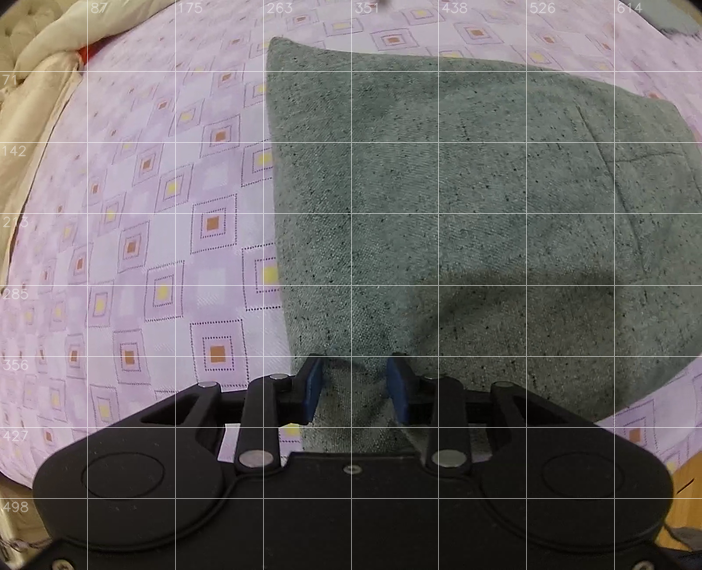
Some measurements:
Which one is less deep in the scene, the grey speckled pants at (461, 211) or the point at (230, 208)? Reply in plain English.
Between the grey speckled pants at (461, 211) and the point at (230, 208), the one more in the foreground is the grey speckled pants at (461, 211).
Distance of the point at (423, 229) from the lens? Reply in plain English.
By my estimate, the point at (423, 229) is 14.4 centimeters from the camera.
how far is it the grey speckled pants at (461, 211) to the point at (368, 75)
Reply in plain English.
Between the grey speckled pants at (461, 211) and the point at (368, 75), the distance is 10.8 centimeters.
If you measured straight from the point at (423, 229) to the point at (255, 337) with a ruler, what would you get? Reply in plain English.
Measured point to point, the point at (423, 229) and the point at (255, 337) are 10.1 centimeters apart.
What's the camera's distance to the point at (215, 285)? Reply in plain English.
In this image, the depth of the point at (215, 285) is roughly 17.9 centimeters.
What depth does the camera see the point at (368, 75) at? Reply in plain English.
From where the picture was taken, the point at (368, 75) is about 16.9 centimeters away.
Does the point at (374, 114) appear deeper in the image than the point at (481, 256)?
yes
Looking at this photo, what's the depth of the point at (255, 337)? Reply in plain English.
The depth of the point at (255, 337) is 16.9 centimeters.
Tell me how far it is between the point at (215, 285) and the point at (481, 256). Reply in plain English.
The straight-line distance between the point at (215, 285) and the point at (481, 256) is 14.4 centimeters.
